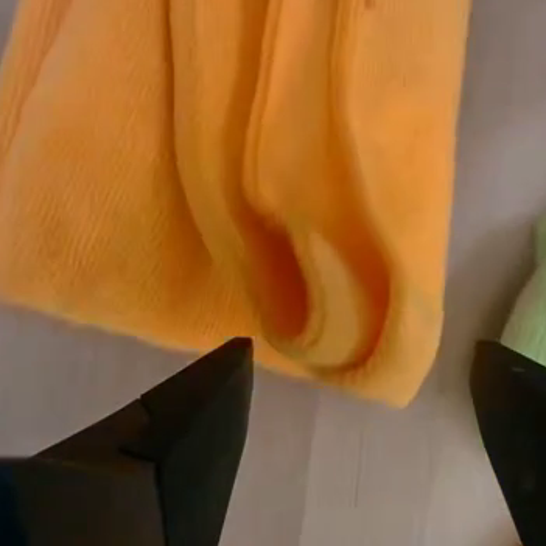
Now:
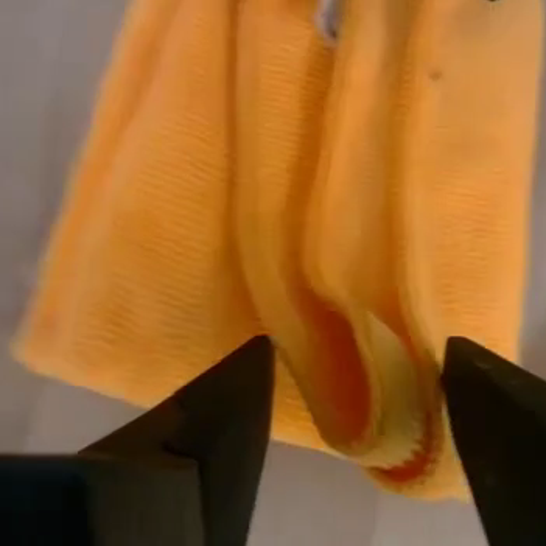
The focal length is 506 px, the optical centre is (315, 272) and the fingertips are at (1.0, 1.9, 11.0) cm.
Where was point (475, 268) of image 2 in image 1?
[406, 194]
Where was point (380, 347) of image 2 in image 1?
[320, 261]
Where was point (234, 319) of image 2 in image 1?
[173, 235]
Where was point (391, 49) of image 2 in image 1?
out of view
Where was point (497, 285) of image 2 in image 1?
[427, 209]
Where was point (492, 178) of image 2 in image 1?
[422, 108]
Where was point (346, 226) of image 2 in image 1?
[284, 148]
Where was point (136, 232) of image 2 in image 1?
[72, 147]
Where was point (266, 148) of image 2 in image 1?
[204, 63]
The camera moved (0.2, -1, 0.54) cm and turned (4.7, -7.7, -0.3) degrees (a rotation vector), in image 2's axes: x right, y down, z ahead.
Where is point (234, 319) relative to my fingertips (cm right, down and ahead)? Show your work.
In image 1: (173, 235)
Lens distortion: small
Without the rotation = (173, 235) rotated by (-4.7, 7.7, 0.3) degrees = (244, 277)
Shift in y = 277 − 319 = -42 px
Pixels from centre = 277 − 272 = 5 px
Depth = (focal length × move down − pixels from centre × move ahead) ÷ shift = (506 × (-1) − 5 × 0.54) ÷ (-42) = (-506 − 2.7) ÷ (-42) = -508.7 ÷ (-42) = 12.1 cm
Right of the camera = (x − centre x) × depth ÷ focal length = (234 − 315) × 12.1 ÷ 506 = -1.9 cm
Down from the camera = (y − centre y) × depth ÷ focal length = (319 − 272) × 12.1 ÷ 506 = 1.1 cm
Offset = (right, down, depth) − fingertips = (-1.9, 1.1, 12.1) − (1.0, 1.9, 11.0) = (-2.9, -0.8, 1.1) cm
Between the fingers? maybe
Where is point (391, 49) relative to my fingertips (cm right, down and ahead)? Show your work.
In image 1: out of view, so can't triangulate
Depth by eye ≈ 13.6 cm
Right of the camera = (x − centre x) × depth ÷ focal length = (391 − 315) × 13.6 ÷ 506 = 2.0 cm
Down from the camera = (y − centre y) × depth ÷ focal length = (49 − 272) × 13.6 ÷ 506 = -6.0 cm
Offset = (right, down, depth) − fingertips = (2.0, -6.0, 13.6) − (1.0, 1.9, 11.0) = (1.0, -7.9, 2.6) cm
Between the fingers? no
